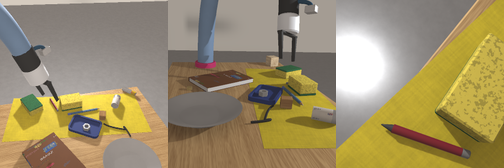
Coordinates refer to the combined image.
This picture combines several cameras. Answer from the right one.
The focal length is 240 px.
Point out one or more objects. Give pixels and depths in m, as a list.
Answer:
- sponge [486,90]: 0.213 m
- pen [427,140]: 0.231 m

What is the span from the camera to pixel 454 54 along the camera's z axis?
0.261 m

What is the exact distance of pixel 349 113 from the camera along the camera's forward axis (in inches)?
37.91

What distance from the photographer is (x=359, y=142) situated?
23.6 centimetres

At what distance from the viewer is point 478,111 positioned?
0.682ft

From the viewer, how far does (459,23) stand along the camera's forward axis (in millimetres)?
271

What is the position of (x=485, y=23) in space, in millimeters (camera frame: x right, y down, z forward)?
(76, -71, 272)

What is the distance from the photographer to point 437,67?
257mm

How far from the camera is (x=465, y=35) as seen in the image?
0.267 metres

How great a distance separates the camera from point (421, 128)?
24.2cm
